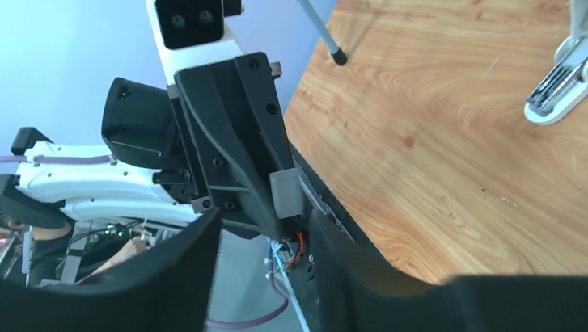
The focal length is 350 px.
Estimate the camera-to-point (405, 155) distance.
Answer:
392 mm
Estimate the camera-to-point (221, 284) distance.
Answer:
760 mm
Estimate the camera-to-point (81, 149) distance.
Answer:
385 mm
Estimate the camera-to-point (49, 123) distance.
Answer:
639 mm
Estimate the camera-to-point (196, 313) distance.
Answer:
107 mm
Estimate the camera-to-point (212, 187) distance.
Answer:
220 mm
